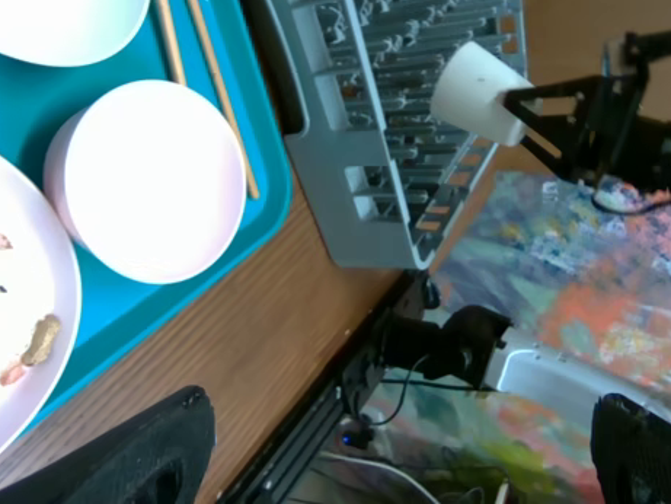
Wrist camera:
[request] If one sentence says the bowl at column 146, row 188 is not left of centre and another says the bowl at column 146, row 188 is not right of centre, which sentence is correct, the second or the first?
[reply] the second
[request] If the wrist turned the camera away from the bowl at column 146, row 188, would it be turning left or right?
[reply] right
